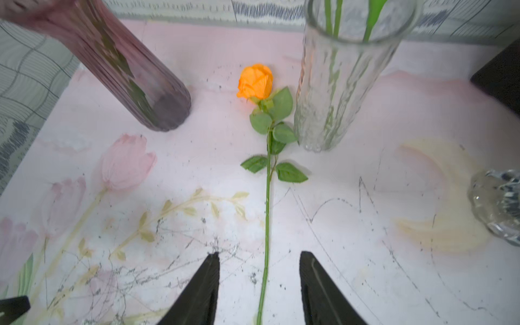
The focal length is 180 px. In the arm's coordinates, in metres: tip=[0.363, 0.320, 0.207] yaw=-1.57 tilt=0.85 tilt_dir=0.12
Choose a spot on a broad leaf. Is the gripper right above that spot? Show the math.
Broad leaf: pixel (289, 174)
Spot straight below the gripper: (275, 245)
Gap right in the image: about 0.026 m
Gap up in the image: about 0.095 m
Image right, in the arm's axes = (cos(yaw), sin(yaw)) = (cos(-1.57), sin(-1.57)) = (0.001, -1.000)
Image up, in the arm's axes = (-sin(yaw), cos(yaw)) = (1.000, 0.001)
Move = gap right * image right + gap up * image up = 0.026 * (0.001, -1.000) + 0.095 * (1.000, 0.001) = (0.095, -0.026) m
New position = tip + move = (0.363, 0.320) + (0.095, -0.026) = (0.458, 0.294) m
Length of the move = sqrt(0.095^2 + (-0.026)^2) = 0.098 m
Lined up (within 0.02 m)? 0.098 >= 0.02, so no
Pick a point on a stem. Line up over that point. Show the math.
Stem: pixel (269, 134)
Spot straight below the gripper: (275, 245)
Gap right in the image: about -0.004 m
Gap up in the image: about 0.163 m
Image right, in the arm's axes = (cos(yaw), sin(yaw)) = (cos(-1.57), sin(-1.57)) = (0.001, -1.000)
Image up, in the arm's axes = (-sin(yaw), cos(yaw)) = (1.000, 0.001)
Move = gap right * image right + gap up * image up = -0.004 * (0.001, -1.000) + 0.163 * (1.000, 0.001) = (0.163, 0.004) m
New position = tip + move = (0.363, 0.320) + (0.163, 0.004) = (0.526, 0.324) m
Length of the move = sqrt(0.163^2 + 0.004^2) = 0.163 m
Lined up before the move (within 0.02 m)? 0.163 >= 0.02, so no
